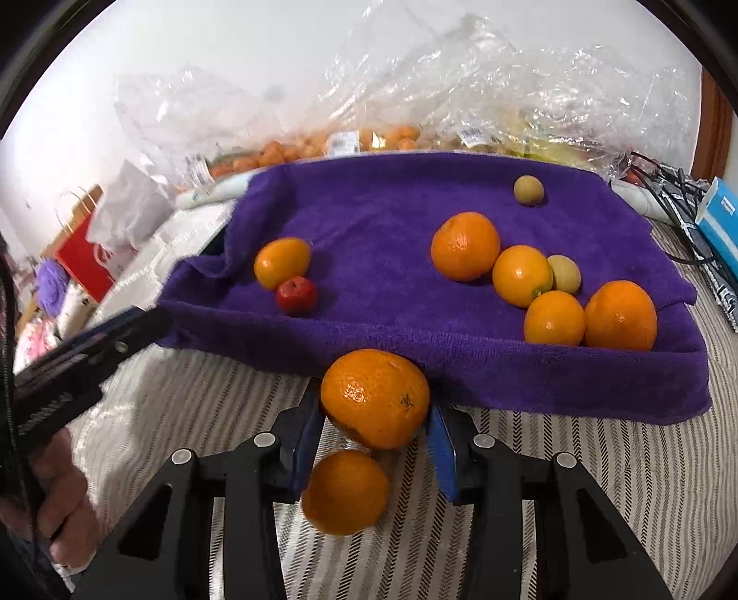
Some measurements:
**Question:** Please tell me the depth of point column 262, row 445 as seen from the camera.
**Answer:** Approximately 7.3 cm.

**Question:** How much distance separates the camera from the small red fruit? Write skip for anything that's not in the picture.
**Answer:** Approximately 15.8 cm.

